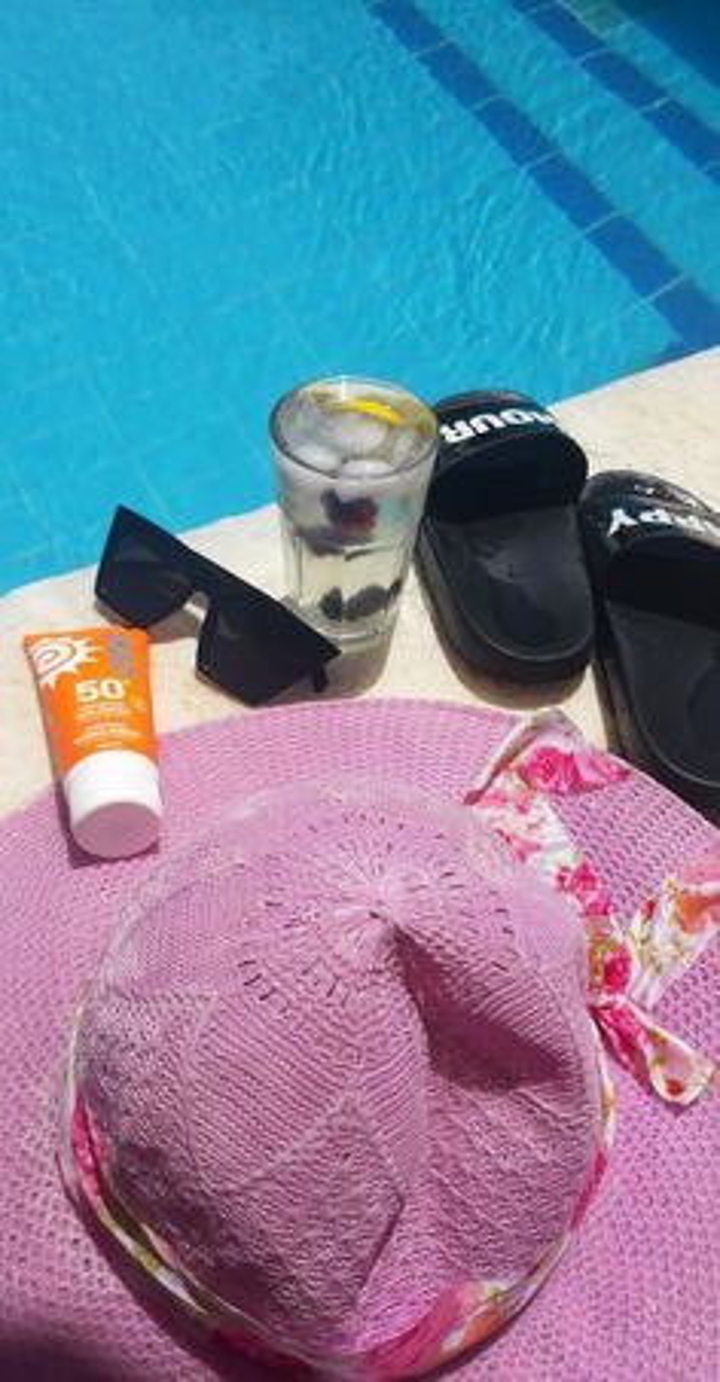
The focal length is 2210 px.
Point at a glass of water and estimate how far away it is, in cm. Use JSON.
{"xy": [352, 498], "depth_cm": 97.6}
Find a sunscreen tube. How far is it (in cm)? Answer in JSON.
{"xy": [102, 733], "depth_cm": 91.0}
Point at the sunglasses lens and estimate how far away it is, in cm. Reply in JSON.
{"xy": [260, 648], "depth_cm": 101.8}
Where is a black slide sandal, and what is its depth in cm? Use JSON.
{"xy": [507, 538], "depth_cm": 107.5}
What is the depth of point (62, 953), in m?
0.798
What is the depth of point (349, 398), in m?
0.987
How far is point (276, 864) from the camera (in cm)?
67.4
